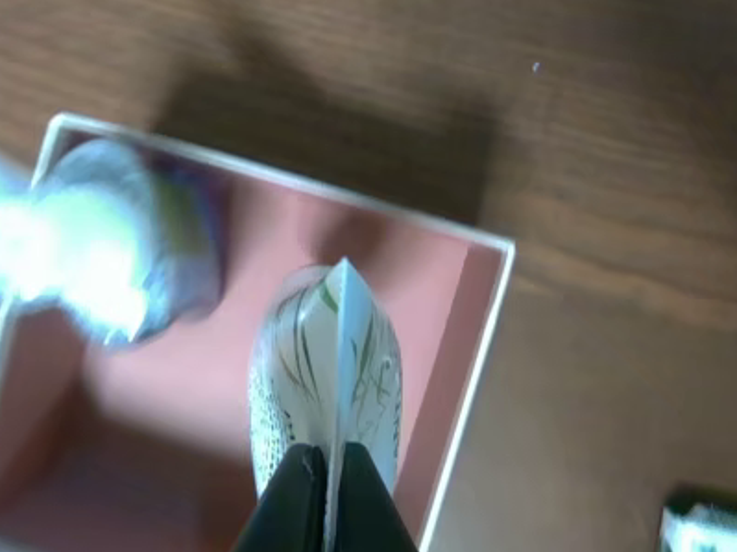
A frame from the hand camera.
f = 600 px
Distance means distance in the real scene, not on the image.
* **direct distance the spot at (475, 274)–the spot at (207, 47):** 186 millimetres.
* **direct distance the spot at (181, 506)–the spot at (617, 527):** 237 millimetres.
* **direct distance the spot at (255, 196)–the spot at (289, 525):** 266 millimetres.
